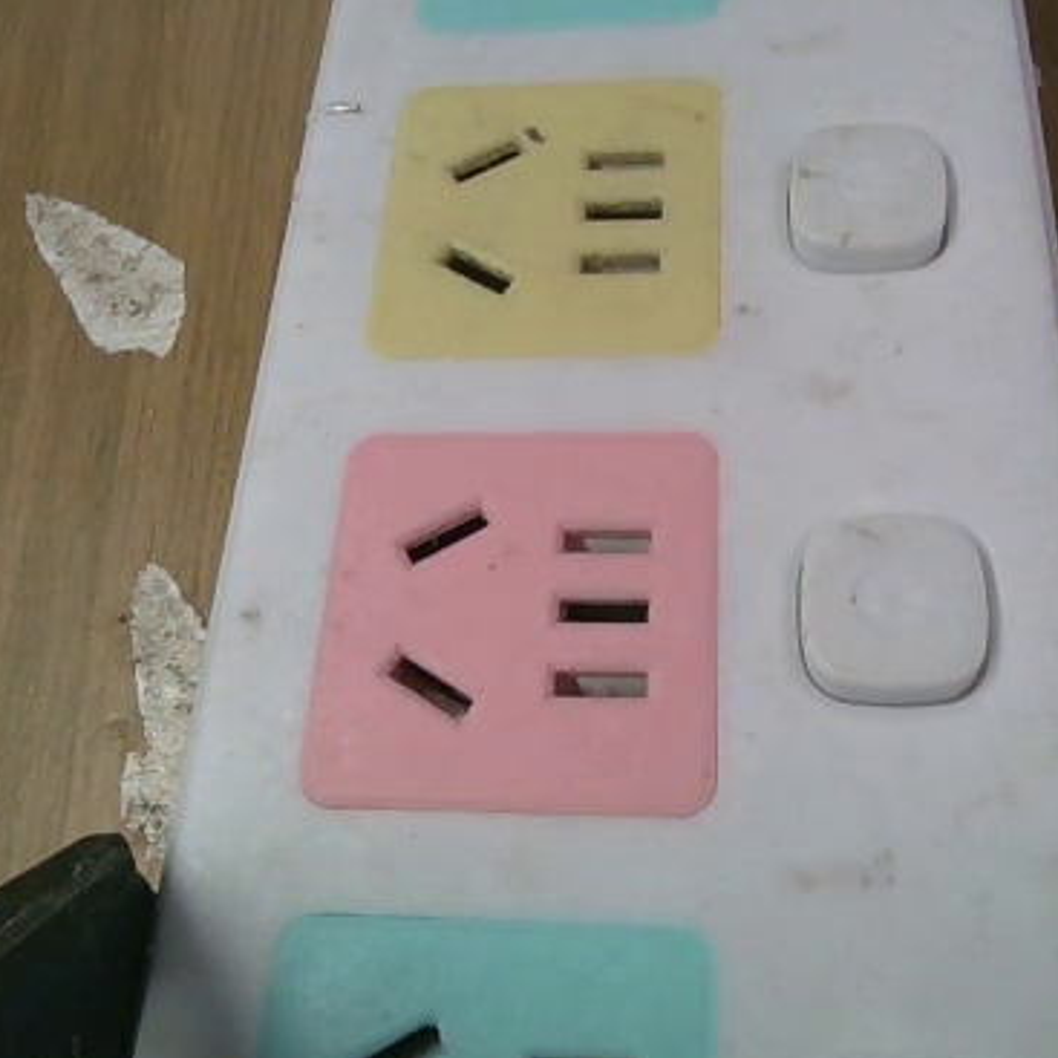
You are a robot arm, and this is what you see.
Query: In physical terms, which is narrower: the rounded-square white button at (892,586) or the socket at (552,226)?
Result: rounded-square white button
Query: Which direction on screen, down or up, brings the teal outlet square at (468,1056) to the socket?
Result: up
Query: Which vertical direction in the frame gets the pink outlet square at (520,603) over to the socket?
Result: up
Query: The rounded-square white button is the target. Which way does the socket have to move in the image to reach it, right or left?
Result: right
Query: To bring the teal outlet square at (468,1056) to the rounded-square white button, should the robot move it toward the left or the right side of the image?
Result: right
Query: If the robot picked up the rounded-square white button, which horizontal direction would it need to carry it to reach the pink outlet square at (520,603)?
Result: left
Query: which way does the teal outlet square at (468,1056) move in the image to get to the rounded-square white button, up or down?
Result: up
